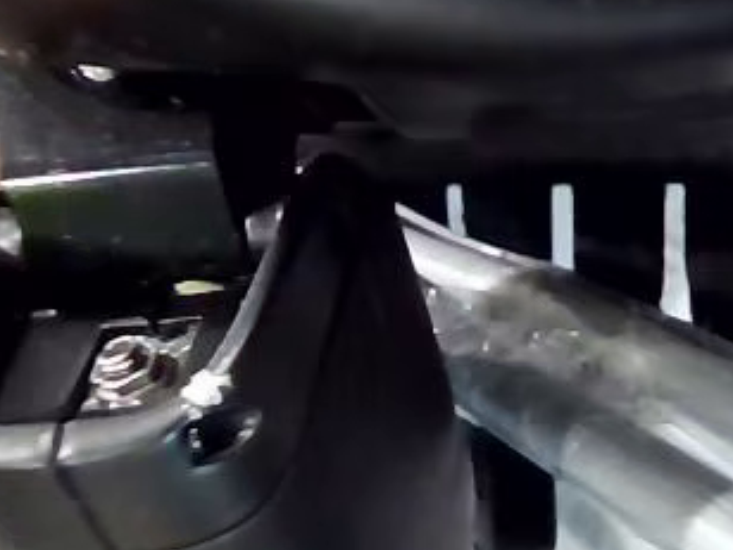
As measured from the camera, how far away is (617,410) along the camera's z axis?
9.4cm

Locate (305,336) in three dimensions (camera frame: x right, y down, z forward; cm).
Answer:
(-0.5, 0.5, 6.0)

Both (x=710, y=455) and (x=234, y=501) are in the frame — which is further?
(x=710, y=455)

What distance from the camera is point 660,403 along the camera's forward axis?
0.293 ft

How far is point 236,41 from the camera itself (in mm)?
55

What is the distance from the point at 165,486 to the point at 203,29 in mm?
33

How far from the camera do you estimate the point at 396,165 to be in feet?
0.282

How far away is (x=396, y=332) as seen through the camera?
0.232 ft

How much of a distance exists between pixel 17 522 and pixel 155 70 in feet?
0.119

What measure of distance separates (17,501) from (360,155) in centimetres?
4.6

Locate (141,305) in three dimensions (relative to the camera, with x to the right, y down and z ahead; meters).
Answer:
(-0.019, 0.003, 0.067)

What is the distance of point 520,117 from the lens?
2.46 inches

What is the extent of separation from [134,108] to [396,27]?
0.025 metres

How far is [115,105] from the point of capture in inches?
2.53

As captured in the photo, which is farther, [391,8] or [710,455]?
[710,455]

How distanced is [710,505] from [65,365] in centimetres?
7.4

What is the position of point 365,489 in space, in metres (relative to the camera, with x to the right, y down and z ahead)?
(0.000, 0.019, 0.063)

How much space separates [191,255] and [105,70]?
16 mm

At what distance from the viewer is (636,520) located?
91 millimetres

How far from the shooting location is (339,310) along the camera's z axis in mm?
63
